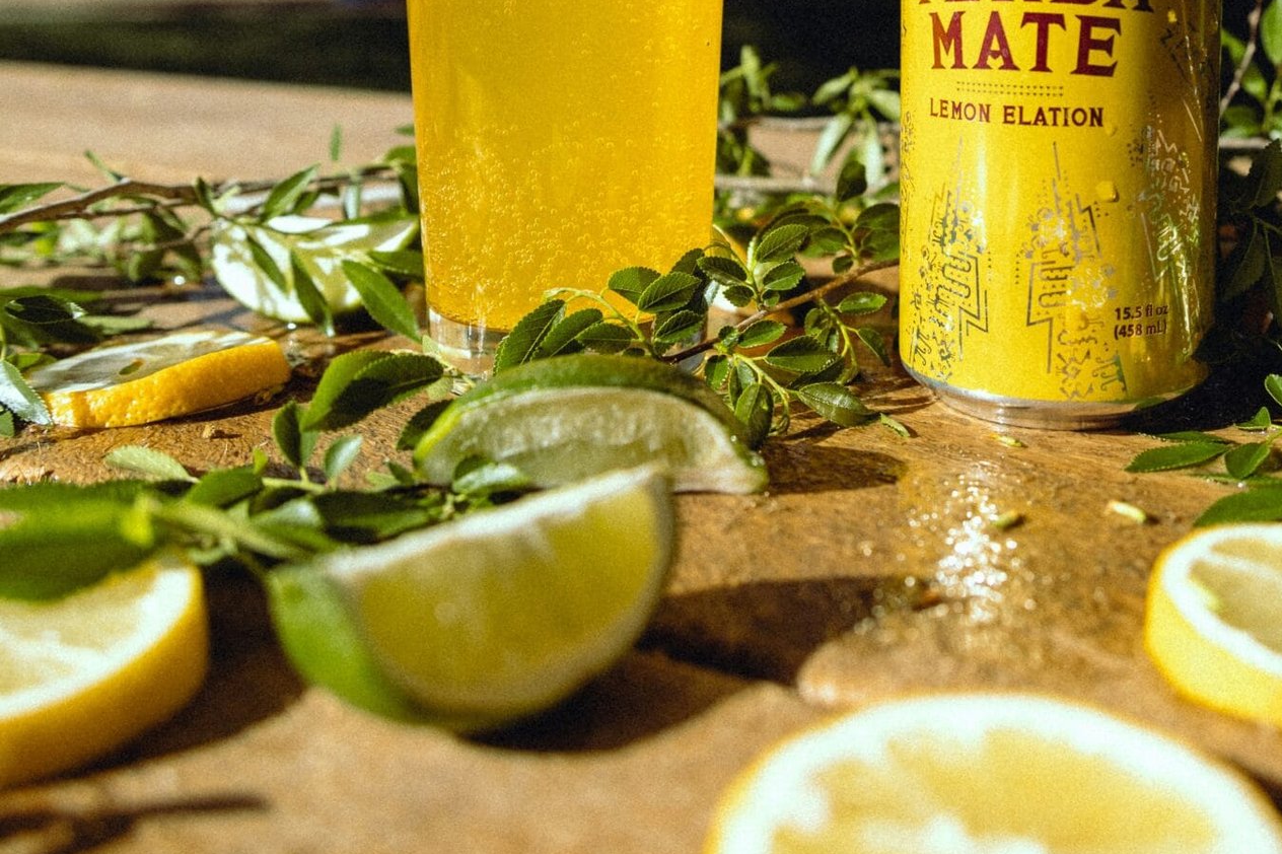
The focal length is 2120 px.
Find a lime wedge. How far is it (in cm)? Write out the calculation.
Location: (485, 605)
Opposite edges: (290, 657), (674, 546)
Size in pixels = sqrt((674 - 290)^2 + (657 - 546)^2) = 400 px
Real size: about 5.4 cm
Depth = focal length * real size / size in pixels = 2120 * 5.4 / 400 = 28.6 cm
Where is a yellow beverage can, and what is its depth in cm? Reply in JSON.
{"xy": [1062, 17], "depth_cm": 39.1}
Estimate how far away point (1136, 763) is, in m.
0.26
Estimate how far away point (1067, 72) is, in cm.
39.4
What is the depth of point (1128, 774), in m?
0.26
